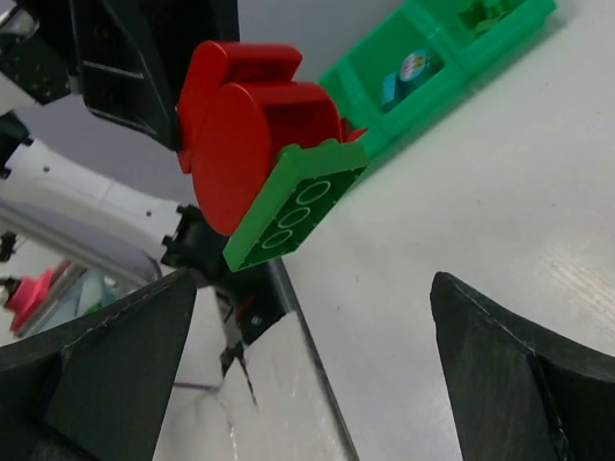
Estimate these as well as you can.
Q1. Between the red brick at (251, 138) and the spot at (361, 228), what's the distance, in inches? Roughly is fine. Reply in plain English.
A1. The actual distance between the red brick at (251, 138) and the spot at (361, 228) is close to 17 in.

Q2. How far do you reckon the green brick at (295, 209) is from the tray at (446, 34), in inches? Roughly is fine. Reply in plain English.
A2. The green brick at (295, 209) and the tray at (446, 34) sit about 19 in from each other.

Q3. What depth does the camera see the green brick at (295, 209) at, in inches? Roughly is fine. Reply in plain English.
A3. The green brick at (295, 209) has a depth from the camera of 6 in.

